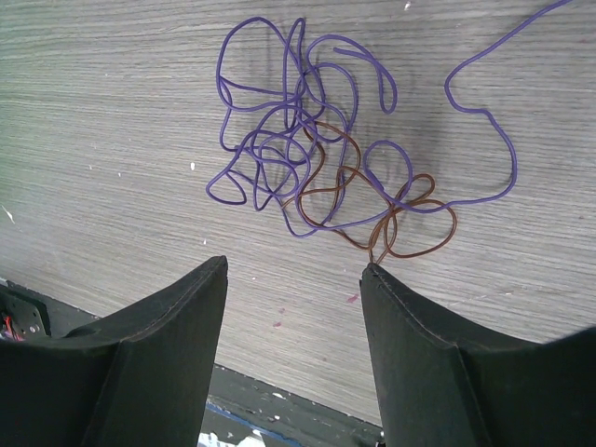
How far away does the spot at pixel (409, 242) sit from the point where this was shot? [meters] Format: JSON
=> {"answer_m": 0.221}
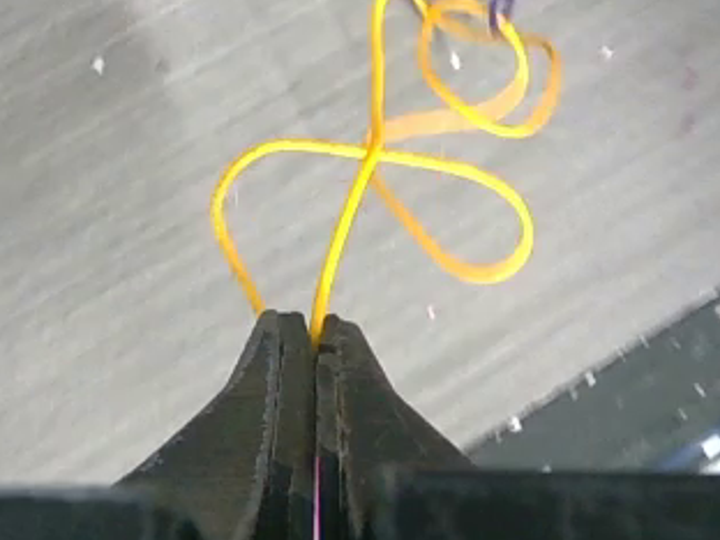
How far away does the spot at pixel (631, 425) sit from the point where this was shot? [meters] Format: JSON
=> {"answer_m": 0.336}
